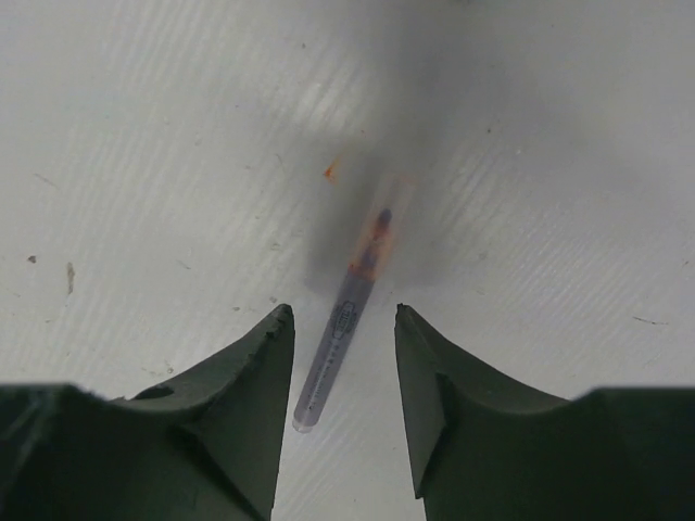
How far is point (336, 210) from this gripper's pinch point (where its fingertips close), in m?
0.037

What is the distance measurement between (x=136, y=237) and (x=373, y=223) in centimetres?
9.2

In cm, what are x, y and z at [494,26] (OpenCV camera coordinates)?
(4.4, -7.1, 12.6)

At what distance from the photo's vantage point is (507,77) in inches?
5.16

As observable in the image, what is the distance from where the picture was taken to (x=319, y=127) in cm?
14.2

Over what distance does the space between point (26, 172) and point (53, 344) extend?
0.079m

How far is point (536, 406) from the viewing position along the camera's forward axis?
4.1 centimetres

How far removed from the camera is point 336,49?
0.132 metres

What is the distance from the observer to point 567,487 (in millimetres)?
39

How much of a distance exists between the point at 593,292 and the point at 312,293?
0.106m

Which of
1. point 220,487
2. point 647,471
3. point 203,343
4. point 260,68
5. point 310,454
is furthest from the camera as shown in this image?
point 310,454

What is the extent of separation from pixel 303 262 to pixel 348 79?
6.6 cm

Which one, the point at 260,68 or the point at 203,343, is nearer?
the point at 260,68

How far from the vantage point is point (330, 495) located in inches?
8.32

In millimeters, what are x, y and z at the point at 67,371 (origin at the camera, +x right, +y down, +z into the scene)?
(-130, 50, 194)

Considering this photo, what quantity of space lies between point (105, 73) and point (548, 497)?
167mm

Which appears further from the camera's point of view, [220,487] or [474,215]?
[474,215]

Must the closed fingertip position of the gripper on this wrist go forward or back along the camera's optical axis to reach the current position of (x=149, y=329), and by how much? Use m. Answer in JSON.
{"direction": "forward", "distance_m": 0.031}

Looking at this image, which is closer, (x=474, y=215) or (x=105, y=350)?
(x=474, y=215)

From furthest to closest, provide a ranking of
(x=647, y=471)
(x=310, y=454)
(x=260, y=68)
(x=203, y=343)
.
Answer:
1. (x=310, y=454)
2. (x=203, y=343)
3. (x=260, y=68)
4. (x=647, y=471)

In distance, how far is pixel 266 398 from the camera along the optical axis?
9.3 centimetres

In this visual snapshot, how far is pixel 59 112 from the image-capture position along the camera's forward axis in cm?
14.7

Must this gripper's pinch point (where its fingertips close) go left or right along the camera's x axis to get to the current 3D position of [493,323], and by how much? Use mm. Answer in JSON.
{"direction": "right", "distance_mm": 58}

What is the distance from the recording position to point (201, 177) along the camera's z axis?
0.499 feet

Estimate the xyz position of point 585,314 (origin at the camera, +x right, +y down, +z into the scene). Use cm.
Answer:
(9.0, 1.9, 16.0)

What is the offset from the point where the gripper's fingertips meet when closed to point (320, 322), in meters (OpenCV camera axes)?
(-0.010, 0.007, 0.023)

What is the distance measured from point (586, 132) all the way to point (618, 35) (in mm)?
28
